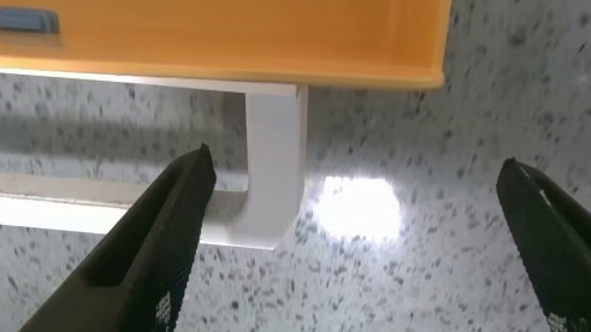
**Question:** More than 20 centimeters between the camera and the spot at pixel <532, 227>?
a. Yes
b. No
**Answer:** b

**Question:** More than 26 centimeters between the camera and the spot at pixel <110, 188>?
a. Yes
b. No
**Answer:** b

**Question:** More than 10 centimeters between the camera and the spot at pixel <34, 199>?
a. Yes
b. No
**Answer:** a

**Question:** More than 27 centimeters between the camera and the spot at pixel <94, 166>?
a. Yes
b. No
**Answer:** b

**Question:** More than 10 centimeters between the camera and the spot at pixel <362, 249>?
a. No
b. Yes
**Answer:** b

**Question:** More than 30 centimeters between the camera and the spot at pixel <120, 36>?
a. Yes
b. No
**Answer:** b

